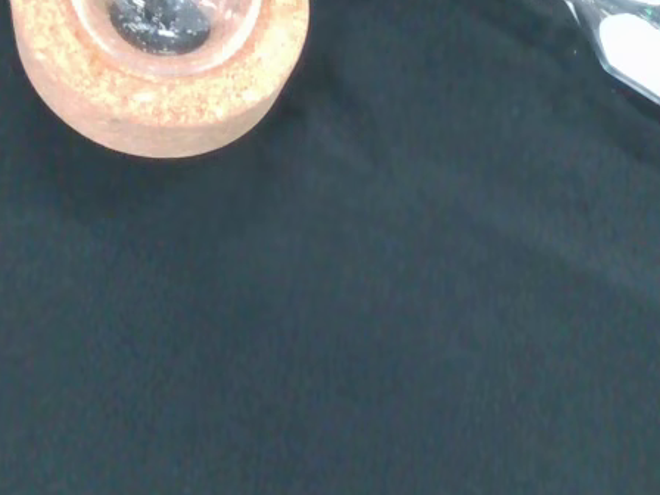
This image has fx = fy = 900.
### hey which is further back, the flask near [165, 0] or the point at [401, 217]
The point at [401, 217], by depth.

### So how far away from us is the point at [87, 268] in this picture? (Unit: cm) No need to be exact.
Approximately 25 centimetres.

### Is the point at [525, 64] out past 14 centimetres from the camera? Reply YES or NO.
YES

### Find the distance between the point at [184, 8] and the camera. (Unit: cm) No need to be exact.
Roughly 23 centimetres.

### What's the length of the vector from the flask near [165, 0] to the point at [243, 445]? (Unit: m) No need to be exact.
0.12 metres

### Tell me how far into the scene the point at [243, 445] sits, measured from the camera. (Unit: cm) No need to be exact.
25 centimetres, roughly.

